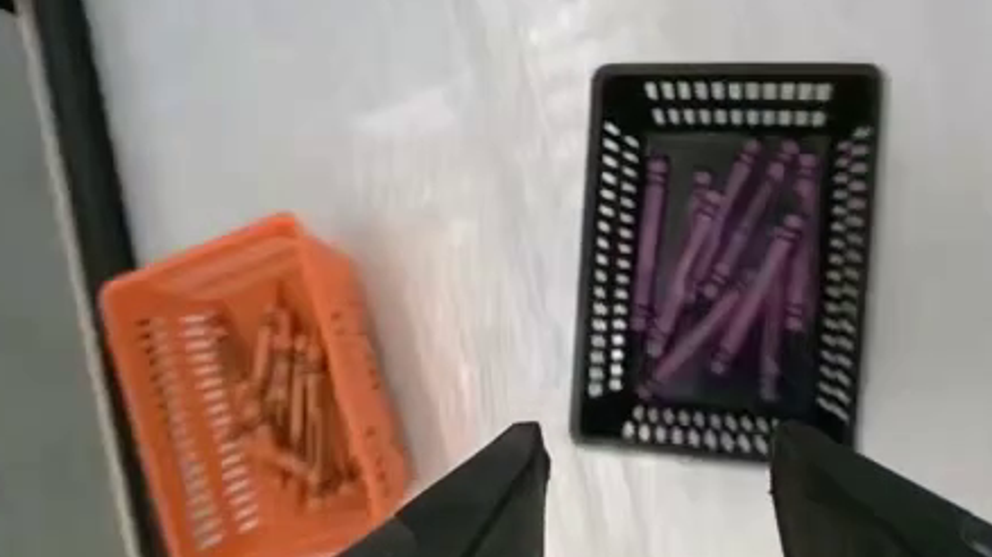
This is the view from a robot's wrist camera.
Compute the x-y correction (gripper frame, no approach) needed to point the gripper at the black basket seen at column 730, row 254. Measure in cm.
Right: 5.2 cm and down: 2.5 cm.

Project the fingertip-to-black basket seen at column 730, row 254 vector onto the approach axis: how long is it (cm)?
About 22.9 cm.

